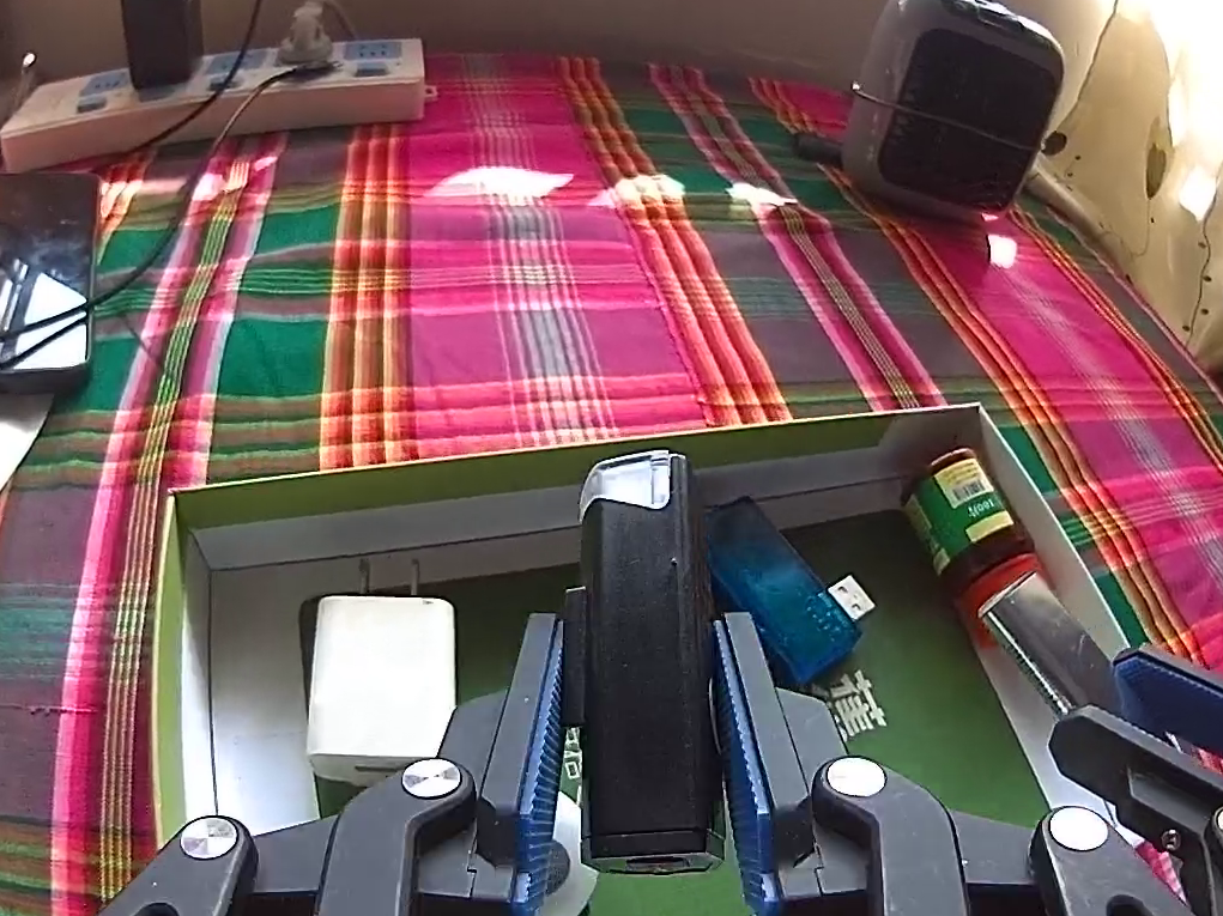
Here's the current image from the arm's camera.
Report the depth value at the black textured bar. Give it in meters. Looks like 0.106 metres.
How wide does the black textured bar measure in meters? Probably around 0.023 metres.
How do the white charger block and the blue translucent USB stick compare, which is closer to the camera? The white charger block, it seems.
